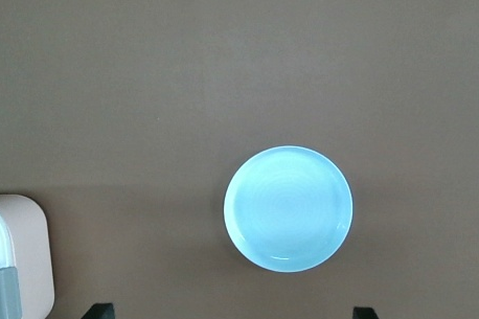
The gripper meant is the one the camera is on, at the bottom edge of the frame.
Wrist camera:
> teleop check: sideways distance from claw to the light blue plate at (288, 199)? Round it. Tell me briefly.
For the light blue plate: 5 centimetres to the right.
> What is the depth gap between the gripper fingertips and the light blue plate, along the approach direction only? Round it. Answer in a sentence.
That'd be 43 centimetres.
